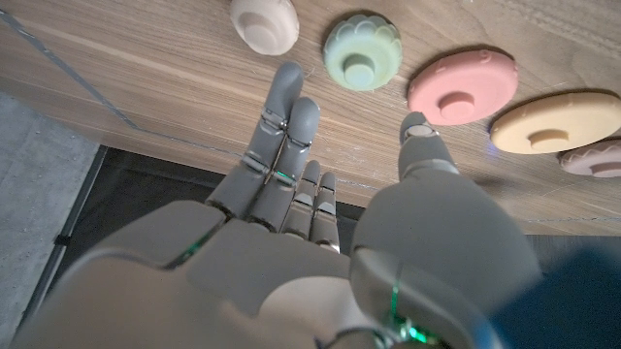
closer to viewer the spot at (x=495, y=127) vs the spot at (x=77, y=242) = spot at (x=495, y=127)
true distance the spot at (x=148, y=34) to the spot at (x=77, y=242) (meters) = 0.715
the spot at (x=149, y=19) distance to camera (meters) = 0.197
camera depth of the spot at (x=56, y=81) (meters) = 0.336
